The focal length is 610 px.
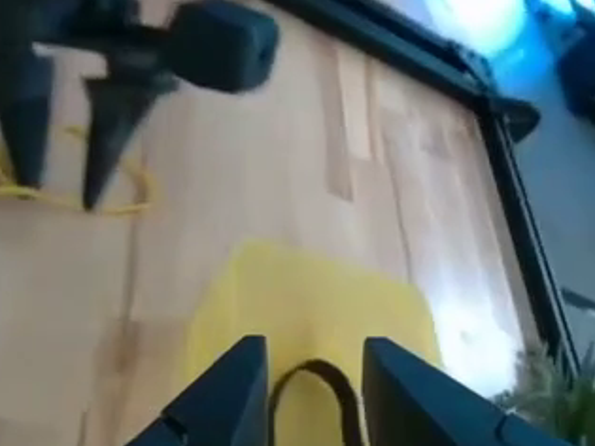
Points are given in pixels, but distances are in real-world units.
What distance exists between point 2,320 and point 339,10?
439mm

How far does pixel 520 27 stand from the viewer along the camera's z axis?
366.3 cm

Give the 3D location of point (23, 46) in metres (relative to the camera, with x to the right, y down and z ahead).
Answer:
(-0.129, -0.083, 0.288)

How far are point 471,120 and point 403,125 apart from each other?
12.2 cm

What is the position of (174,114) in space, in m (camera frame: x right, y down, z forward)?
(-0.083, -0.073, 0.418)

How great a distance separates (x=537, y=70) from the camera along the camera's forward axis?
3419 millimetres

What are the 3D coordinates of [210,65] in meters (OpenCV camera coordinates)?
(-0.037, -0.065, 0.260)

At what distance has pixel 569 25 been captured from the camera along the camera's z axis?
3808mm

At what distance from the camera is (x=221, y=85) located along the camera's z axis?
26.2 centimetres

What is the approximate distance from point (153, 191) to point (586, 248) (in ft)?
8.379

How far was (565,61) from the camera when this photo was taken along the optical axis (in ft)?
11.439

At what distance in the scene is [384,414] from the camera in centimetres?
9.3

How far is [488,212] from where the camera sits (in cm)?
57.8

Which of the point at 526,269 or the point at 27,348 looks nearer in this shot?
the point at 27,348

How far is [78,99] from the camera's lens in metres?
0.378

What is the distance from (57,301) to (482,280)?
0.345m

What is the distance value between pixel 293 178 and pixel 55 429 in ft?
0.813

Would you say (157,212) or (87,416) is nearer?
(87,416)

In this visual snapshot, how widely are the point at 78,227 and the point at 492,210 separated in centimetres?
39.5

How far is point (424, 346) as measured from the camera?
0.337 m

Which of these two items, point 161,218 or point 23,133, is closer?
point 23,133

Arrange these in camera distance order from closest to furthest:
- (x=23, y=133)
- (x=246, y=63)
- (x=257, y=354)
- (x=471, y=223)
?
(x=257, y=354) < (x=246, y=63) < (x=23, y=133) < (x=471, y=223)

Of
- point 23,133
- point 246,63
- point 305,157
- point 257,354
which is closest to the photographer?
point 257,354
